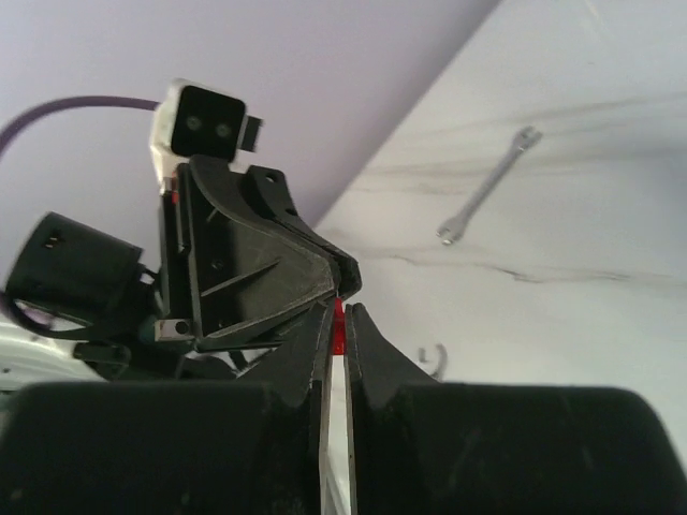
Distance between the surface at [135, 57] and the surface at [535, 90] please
Going straight from the surface at [135, 57] to the surface at [535, 90] covers 52.1 cm.
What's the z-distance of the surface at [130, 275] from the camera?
The distance between the lens and the surface at [130, 275] is 26.3 cm.
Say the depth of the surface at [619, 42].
The surface at [619, 42] lies at roughly 42.2 cm from the camera.
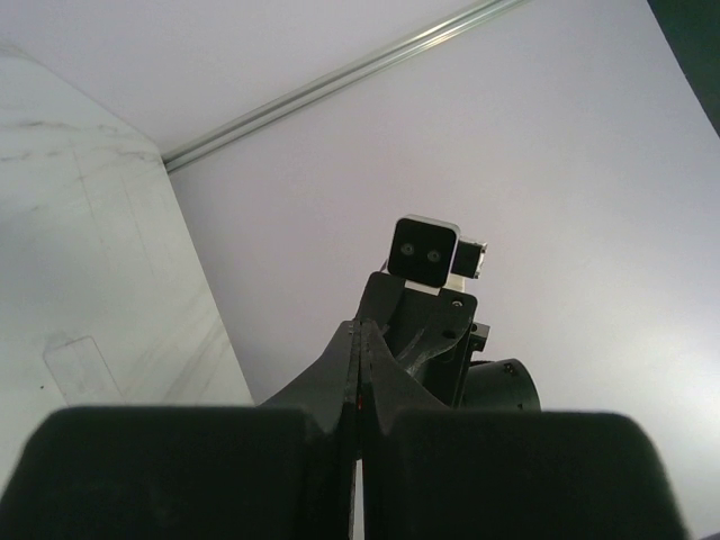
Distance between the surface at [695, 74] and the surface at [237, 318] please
Going straight from the surface at [695, 74] to the surface at [237, 318] covers 99.3 cm.
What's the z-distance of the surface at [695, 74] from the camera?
The distance between the lens and the surface at [695, 74] is 84.8 cm.
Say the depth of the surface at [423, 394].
The surface at [423, 394] lies at roughly 8.5 cm from the camera.
